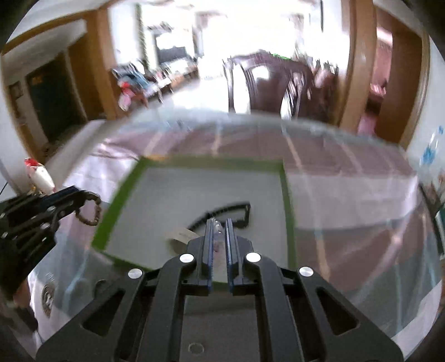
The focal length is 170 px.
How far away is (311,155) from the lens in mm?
407

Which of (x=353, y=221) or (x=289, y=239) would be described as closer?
(x=289, y=239)

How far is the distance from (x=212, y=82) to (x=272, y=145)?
4064 millimetres

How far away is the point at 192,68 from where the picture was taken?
12.795ft

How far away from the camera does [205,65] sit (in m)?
3.989

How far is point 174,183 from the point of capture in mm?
344

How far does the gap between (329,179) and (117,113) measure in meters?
3.407

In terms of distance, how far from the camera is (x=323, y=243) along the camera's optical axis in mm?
243

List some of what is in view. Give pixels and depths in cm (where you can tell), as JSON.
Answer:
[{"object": "brown bracelet", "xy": [89, 212]}, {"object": "tray", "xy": [122, 195], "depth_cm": 26.8}, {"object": "clear pink beaded bracelet", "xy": [218, 229]}, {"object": "red-capped white bottle", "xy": [38, 175]}]

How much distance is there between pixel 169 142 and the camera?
479mm

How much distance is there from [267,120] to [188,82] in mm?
4286

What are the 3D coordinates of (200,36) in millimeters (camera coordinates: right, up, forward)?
(-627, 4601, 3982)

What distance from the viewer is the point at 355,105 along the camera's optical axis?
1400mm

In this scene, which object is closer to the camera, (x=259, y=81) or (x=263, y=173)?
(x=263, y=173)

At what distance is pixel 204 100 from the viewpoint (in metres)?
2.864

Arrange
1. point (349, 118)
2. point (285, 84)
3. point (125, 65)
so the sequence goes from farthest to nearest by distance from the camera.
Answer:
point (125, 65) > point (349, 118) > point (285, 84)

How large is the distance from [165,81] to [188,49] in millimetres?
2140

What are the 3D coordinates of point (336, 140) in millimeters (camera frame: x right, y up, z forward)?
(384, 134, 457)
